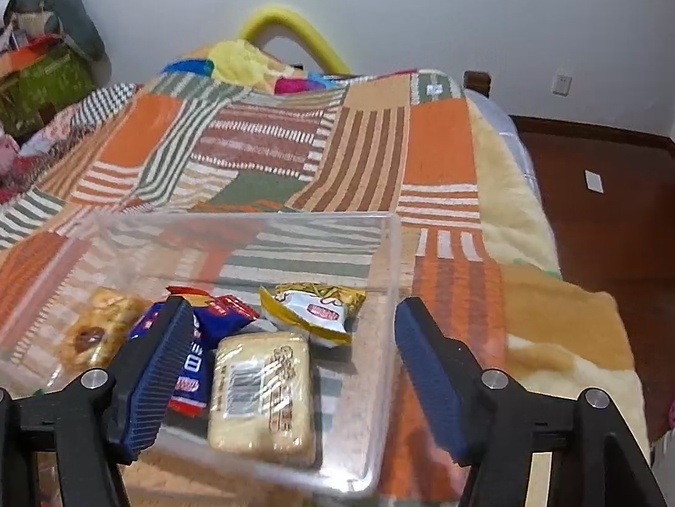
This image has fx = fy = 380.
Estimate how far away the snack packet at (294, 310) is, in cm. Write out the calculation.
Real span ~ 5.2 cm
Opposite edges: (262, 306), (350, 318)
Apparent span = sqrt((350 - 262)**2 + (318 - 306)**2) = 89 px
Depth = focal length * real span / apparent span = 380 * 5.2 / 89 = 22.2 cm
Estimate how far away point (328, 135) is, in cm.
57.1
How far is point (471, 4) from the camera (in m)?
1.175
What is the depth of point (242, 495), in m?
0.166
